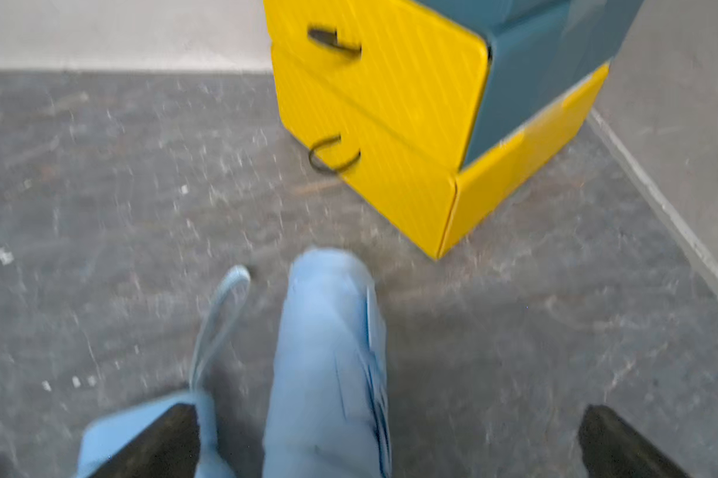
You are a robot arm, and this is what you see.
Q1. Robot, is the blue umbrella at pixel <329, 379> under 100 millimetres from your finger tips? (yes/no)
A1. yes

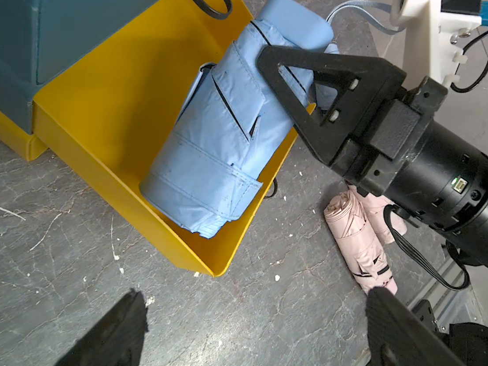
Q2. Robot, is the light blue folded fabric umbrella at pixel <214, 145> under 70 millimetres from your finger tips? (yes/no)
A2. no

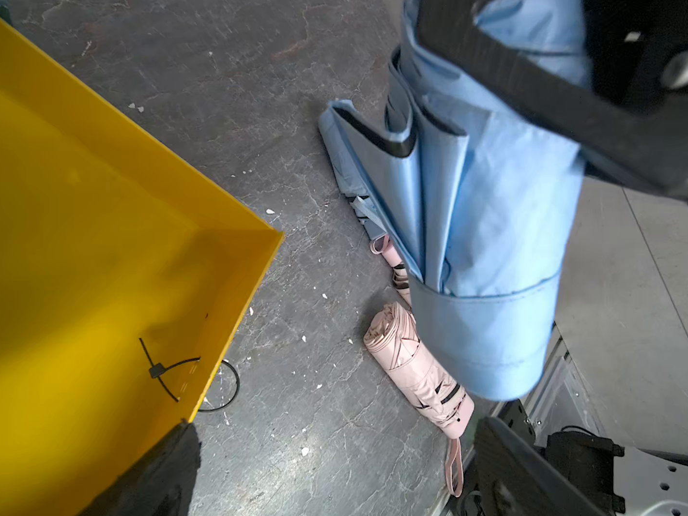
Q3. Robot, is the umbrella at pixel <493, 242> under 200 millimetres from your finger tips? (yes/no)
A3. yes

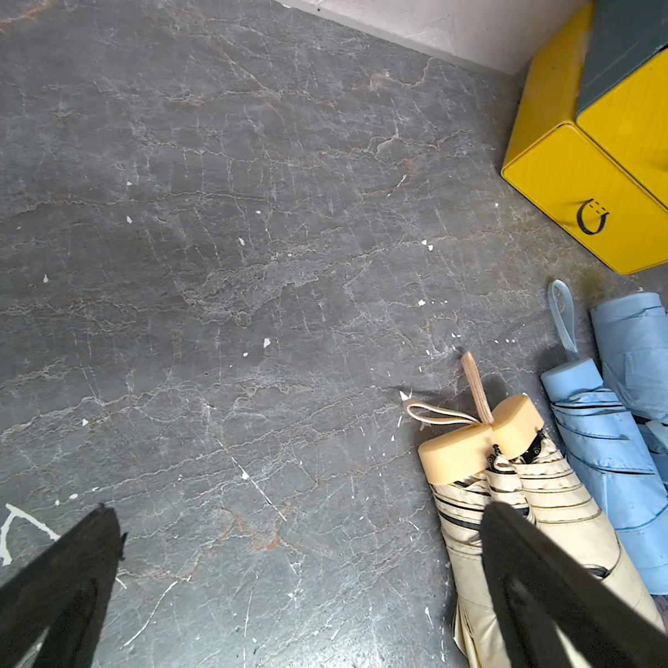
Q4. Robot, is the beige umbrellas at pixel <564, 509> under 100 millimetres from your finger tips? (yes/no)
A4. no

